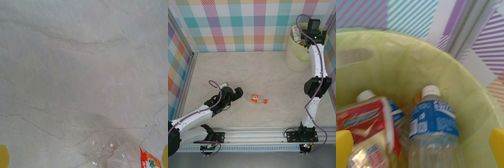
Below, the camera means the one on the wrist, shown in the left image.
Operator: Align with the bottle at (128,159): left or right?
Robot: right
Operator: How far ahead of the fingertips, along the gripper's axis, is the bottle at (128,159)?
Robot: 0.061m
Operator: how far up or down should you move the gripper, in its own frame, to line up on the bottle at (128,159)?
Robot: down by 0.075m
